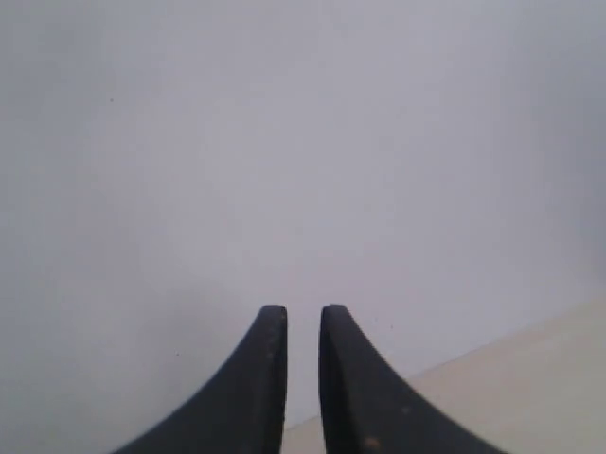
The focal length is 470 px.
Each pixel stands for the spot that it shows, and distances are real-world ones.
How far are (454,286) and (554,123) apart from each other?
10.60 inches

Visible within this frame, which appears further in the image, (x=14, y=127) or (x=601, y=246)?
(x=601, y=246)

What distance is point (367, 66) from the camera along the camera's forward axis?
0.621 m

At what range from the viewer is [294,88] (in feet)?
2.035

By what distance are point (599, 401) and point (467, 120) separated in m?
0.370

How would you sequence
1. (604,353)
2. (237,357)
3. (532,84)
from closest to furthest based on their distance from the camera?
(237,357) → (604,353) → (532,84)

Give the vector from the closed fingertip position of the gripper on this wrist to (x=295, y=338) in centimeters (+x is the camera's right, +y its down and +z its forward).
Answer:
(-1.0, 15.6, 56.4)

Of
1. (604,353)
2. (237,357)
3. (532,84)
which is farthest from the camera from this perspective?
(532,84)

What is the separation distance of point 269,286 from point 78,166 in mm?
302

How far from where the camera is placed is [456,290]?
690 millimetres

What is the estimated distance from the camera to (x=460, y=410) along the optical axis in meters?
0.568

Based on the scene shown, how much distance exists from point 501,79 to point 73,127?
0.574 metres

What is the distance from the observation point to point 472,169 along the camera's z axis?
0.662 m

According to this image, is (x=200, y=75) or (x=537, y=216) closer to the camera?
(x=200, y=75)

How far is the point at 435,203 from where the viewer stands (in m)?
0.666

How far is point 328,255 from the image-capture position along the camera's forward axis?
2.187 feet

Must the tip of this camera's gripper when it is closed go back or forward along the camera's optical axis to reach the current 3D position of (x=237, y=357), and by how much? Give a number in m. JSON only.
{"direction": "back", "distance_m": 0.033}

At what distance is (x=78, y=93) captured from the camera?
602mm

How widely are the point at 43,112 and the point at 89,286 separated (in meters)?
0.238

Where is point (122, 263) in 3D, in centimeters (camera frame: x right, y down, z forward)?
(-24.6, 7.5, 64.4)

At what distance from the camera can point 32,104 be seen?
600 millimetres

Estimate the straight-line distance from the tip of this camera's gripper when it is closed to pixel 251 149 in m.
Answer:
0.528

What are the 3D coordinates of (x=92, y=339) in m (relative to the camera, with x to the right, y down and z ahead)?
(-0.293, 0.183, 0.660)

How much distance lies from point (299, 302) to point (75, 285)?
31.0 cm

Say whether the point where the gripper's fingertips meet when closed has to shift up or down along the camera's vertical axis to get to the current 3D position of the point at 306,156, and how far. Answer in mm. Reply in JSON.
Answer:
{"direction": "up", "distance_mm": 106}

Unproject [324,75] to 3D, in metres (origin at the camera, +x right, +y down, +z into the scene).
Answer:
(0.030, -0.177, 0.619)

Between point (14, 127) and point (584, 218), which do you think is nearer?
point (14, 127)
